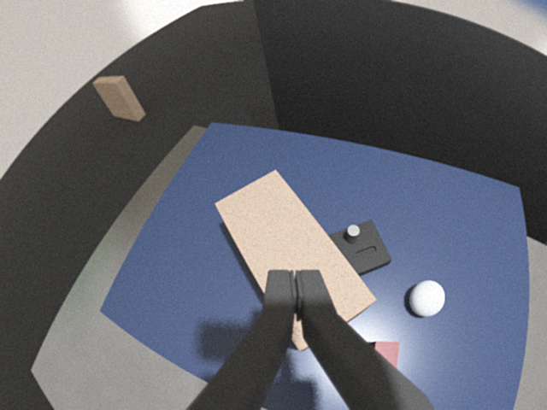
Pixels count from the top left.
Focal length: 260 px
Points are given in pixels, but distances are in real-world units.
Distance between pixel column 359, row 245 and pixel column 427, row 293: 10.3 centimeters
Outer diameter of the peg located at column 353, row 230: 1.4 centimeters
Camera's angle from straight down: 33°
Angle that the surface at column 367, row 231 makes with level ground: 0°
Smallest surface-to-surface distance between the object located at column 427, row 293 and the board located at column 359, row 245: 4.4 centimeters
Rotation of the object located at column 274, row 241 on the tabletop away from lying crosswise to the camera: 60°
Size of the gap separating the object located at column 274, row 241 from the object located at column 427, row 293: 5.6 centimeters
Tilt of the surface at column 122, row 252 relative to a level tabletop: 0°
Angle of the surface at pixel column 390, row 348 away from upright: 90°
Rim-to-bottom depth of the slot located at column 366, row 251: 0.5 centimeters
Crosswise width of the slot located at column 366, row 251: 0.8 centimeters
